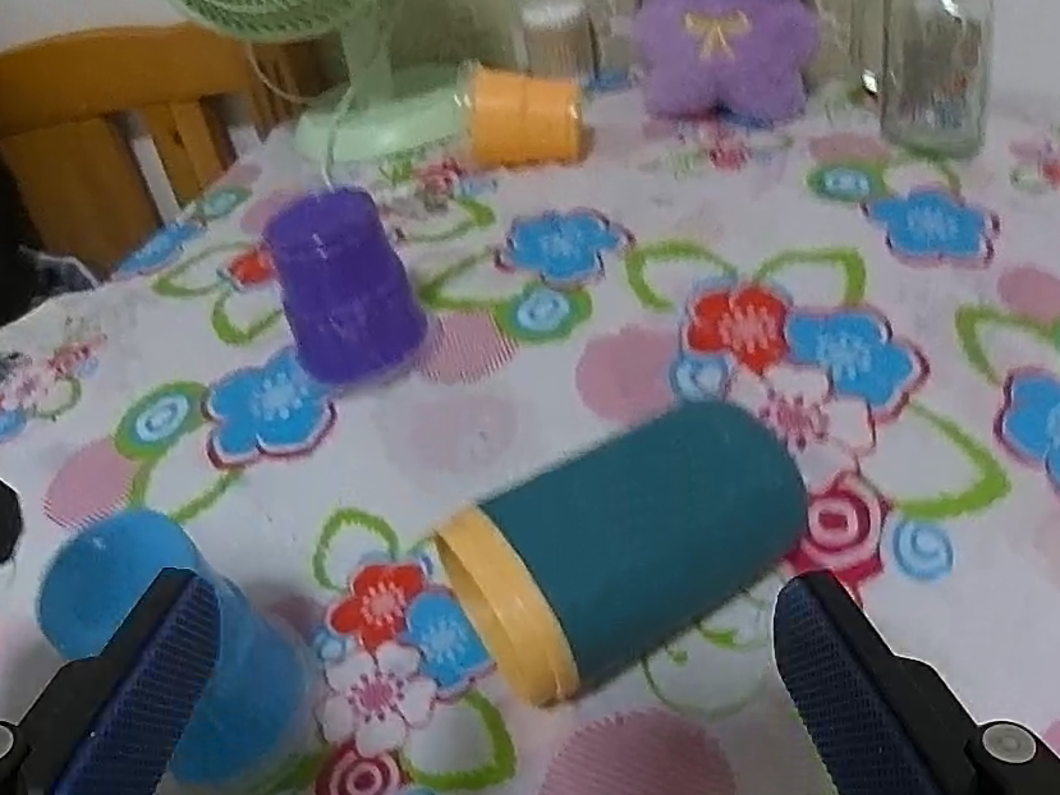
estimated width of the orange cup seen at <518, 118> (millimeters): 76
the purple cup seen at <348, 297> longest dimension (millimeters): 91
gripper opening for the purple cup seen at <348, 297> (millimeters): 58
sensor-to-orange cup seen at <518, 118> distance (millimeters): 498
